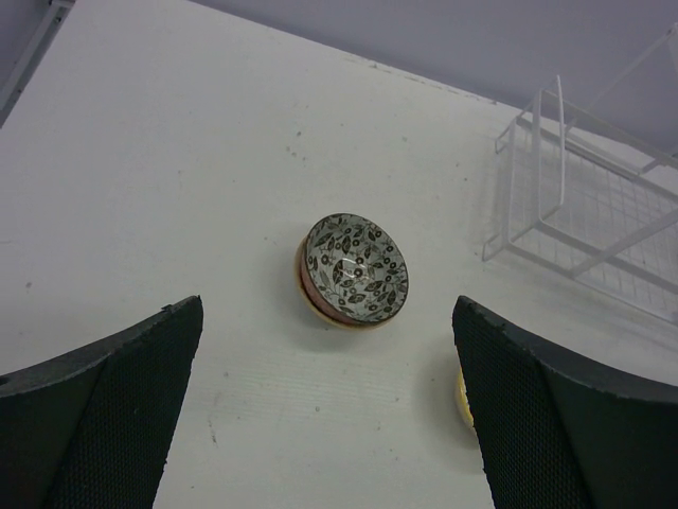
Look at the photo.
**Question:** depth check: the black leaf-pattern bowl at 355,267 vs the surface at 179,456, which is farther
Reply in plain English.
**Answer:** The black leaf-pattern bowl at 355,267, it's more distant.

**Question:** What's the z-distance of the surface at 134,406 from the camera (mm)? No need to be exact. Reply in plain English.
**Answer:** Its depth is about 105 mm.

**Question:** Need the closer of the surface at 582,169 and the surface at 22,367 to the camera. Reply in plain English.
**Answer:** It looks like the surface at 22,367 is nearer.

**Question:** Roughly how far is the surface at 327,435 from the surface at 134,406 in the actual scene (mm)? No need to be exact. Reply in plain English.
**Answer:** Somewhere around 315 mm.

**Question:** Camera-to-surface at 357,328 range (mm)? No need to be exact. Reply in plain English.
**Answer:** Approximately 392 mm.

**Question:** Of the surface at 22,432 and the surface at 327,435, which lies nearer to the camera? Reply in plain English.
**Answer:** The surface at 22,432 sits closer.

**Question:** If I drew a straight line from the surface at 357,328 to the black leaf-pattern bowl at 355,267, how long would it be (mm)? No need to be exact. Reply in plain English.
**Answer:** approx 86 mm

